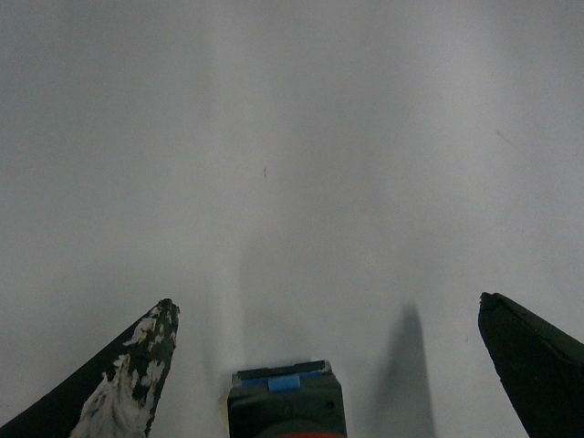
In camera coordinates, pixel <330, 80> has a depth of 13.8 cm.
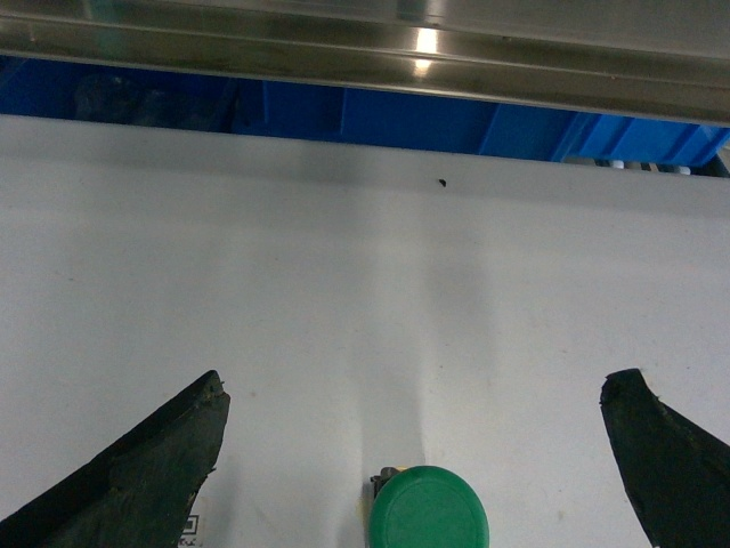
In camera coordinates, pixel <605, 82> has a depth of 21.6 cm.
